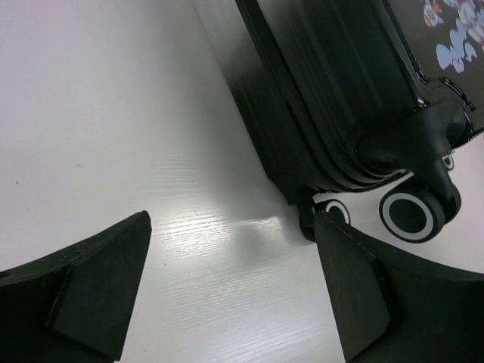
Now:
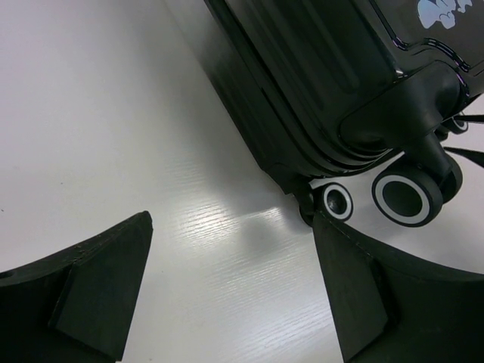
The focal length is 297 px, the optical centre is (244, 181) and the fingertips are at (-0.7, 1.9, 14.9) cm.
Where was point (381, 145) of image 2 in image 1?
[393, 165]
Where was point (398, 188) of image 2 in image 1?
[404, 206]
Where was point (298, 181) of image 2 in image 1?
[303, 194]
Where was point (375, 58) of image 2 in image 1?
[400, 86]
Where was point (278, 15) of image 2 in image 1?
[316, 38]
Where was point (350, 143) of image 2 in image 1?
[365, 160]
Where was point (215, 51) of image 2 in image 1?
[243, 61]
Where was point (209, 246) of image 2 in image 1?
[207, 247]
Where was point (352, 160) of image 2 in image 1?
[363, 177]
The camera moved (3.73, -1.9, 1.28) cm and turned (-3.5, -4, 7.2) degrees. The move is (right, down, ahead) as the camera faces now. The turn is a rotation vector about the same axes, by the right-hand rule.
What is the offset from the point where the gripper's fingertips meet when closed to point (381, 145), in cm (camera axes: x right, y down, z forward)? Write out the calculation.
Match in image 1: (393, 165)
Lens distortion: small
Corrected for the turn = (393, 165) rotated by (3.5, 4, -7.2) degrees = (417, 125)
Parallax in x = 417 - 381 = 36 px
Pixels from centre = 417 - 244 = 173 px
Depth = (focal length * move right - pixels from centre * move ahead) / parallax = (297 * 3.73 - 173 * 1.28) / 36 = (1107.81 - 221.44) / 36 = 886.37 / 36 = 24.6 cm
Right of the camera = (x - centre x) * depth / focal length = (381 - 244) * 24.6 / 297 = 11.3 cm
Down from the camera = (y - centre y) * depth / focal length = (145 - 181) * 24.6 / 297 = -3.0 cm
Offset = (right, down, depth) - fingertips = (11.3, -3.0, 24.6) - (-0.7, 1.9, 14.9) = (12.0, -4.9, 9.7) cm
Between the fingers? no
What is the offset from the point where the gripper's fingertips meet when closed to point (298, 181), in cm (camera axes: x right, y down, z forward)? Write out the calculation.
Match in image 1: (303, 194)
Lens distortion: small
Corrected for the turn = (303, 194) rotated by (3.5, 4, -7.2) degrees = (325, 167)
Parallax in x = 325 - 298 = 27 px
Pixels from centre = 325 - 244 = 81 px
Depth = (focal length * move right - pixels from centre * move ahead) / parallax = (297 * 3.73 - 81 * 1.28) / 27 = (1107.81 - 103.68) / 27 = 1004.13 / 27 = 37.2 cm
Right of the camera = (x - centre x) * depth / focal length = (298 - 244) * 37.2 / 297 = 6.8 cm
Down from the camera = (y - centre y) * depth / focal length = (181 - 181) * 37.2 / 297 = 0.0 cm
Offset = (right, down, depth) - fingertips = (6.8, 0.0, 37.2) - (-0.7, 1.9, 14.9) = (7.5, -1.9, 22.3) cm
Between the fingers? no
